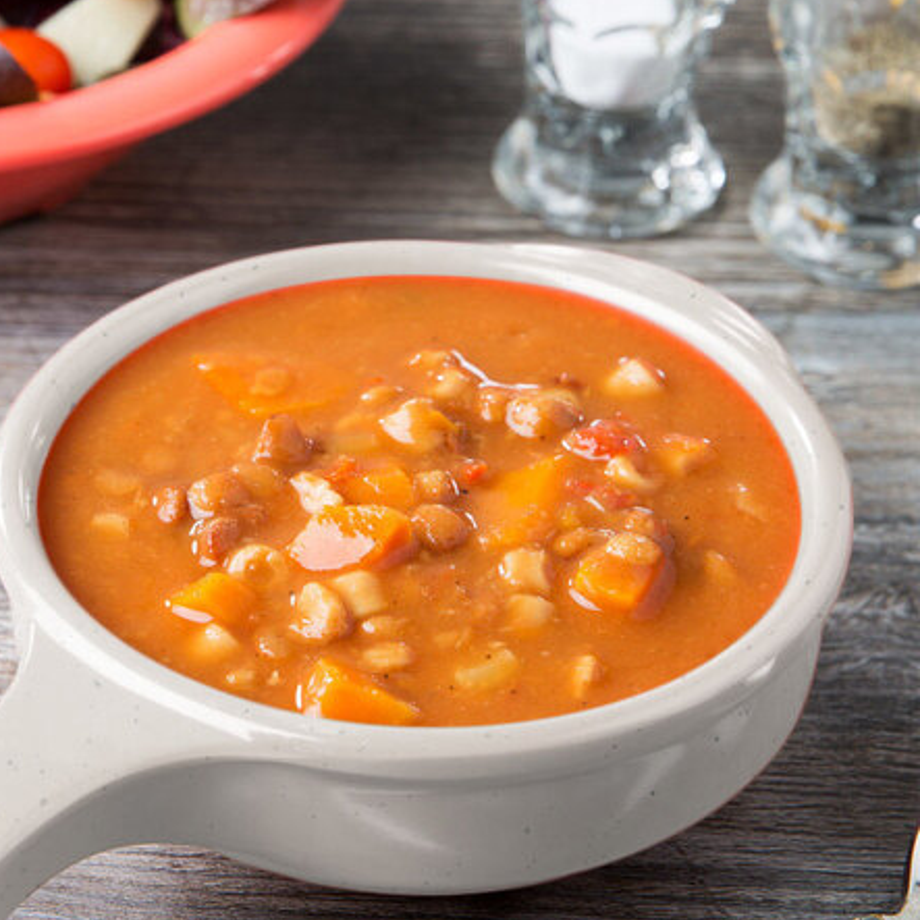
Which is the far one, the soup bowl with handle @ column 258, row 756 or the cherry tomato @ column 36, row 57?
the cherry tomato

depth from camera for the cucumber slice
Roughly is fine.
0.61m

